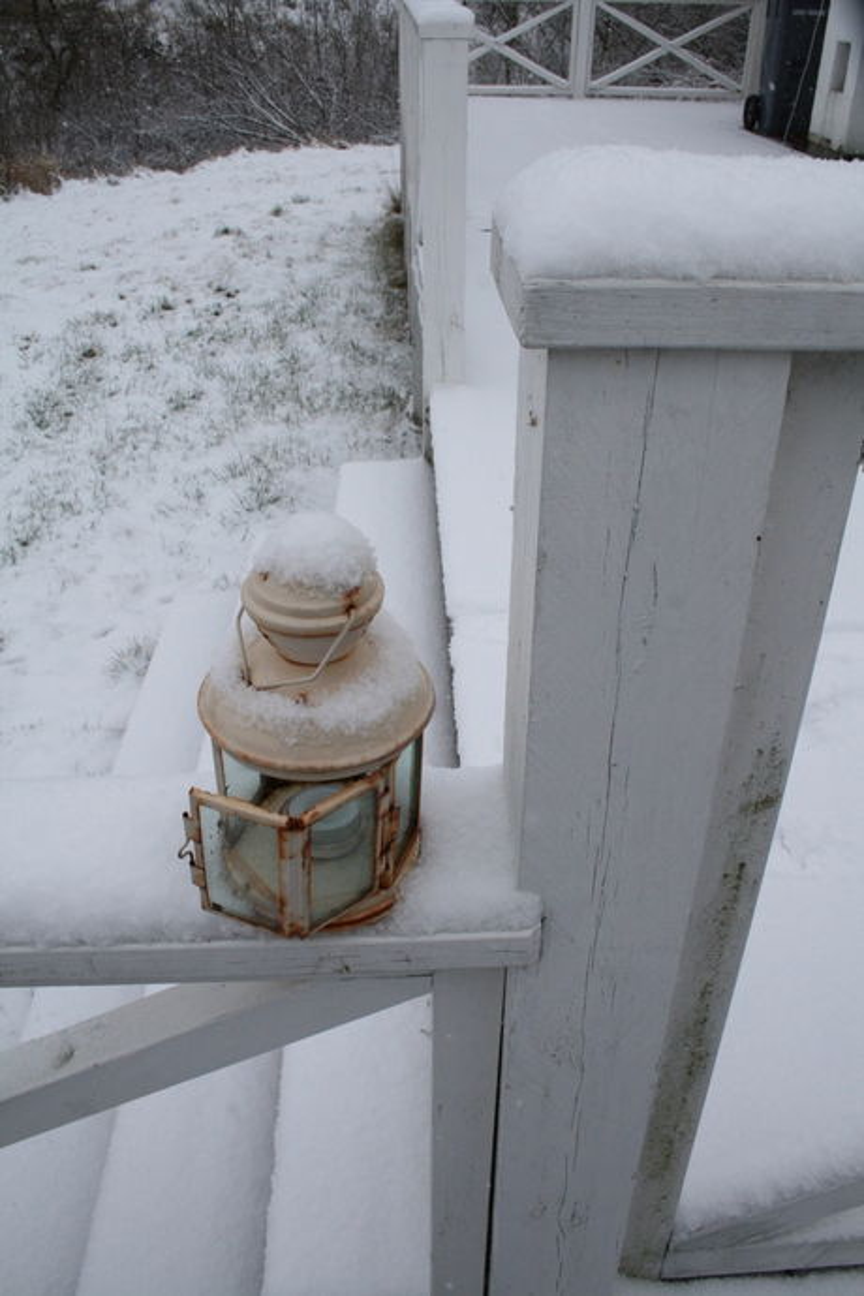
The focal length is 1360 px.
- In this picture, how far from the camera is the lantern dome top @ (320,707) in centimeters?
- 81.7 centimeters.
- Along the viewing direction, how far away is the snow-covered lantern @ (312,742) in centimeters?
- 81.5 centimeters.
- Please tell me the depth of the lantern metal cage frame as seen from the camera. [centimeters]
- 81.1 centimeters.
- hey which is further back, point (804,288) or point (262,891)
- Point (262,891).
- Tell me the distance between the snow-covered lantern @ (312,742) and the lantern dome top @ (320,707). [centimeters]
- 2.2 centimeters.
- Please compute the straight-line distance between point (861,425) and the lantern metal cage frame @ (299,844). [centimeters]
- 41.5 centimeters.
